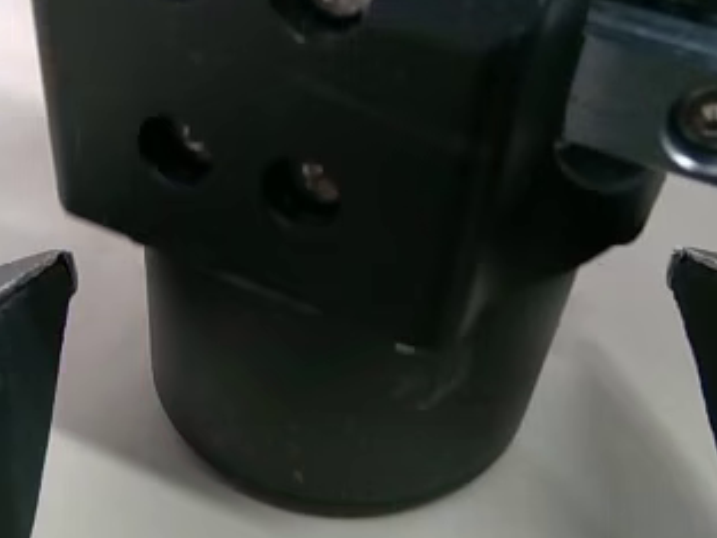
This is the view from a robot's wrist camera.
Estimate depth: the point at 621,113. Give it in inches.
Depth: 2.5 in.
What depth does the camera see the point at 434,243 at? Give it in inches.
Maybe 2.5 in.
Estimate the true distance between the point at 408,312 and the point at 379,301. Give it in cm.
Around 0.2 cm, point to point.
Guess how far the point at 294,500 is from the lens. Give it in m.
I'd say 0.100 m.
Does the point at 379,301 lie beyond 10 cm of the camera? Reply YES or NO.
NO
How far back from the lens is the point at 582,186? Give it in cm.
It's roughly 7.1 cm from the lens.
